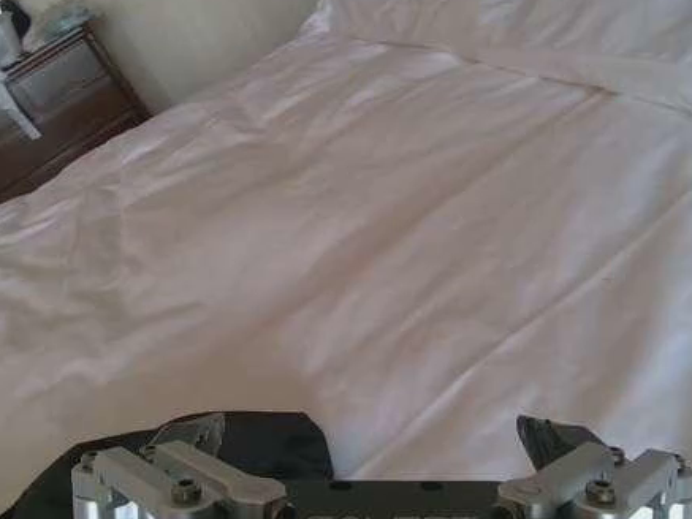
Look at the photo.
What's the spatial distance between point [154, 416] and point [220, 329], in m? 0.10 meters
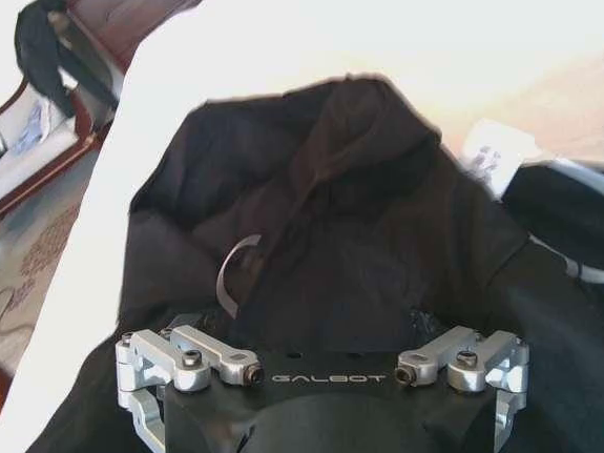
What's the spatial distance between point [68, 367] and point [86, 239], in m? 0.22 meters
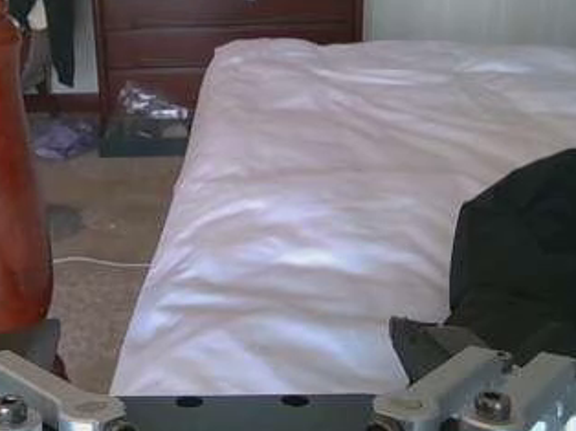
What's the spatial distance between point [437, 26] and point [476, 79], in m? 2.39 meters
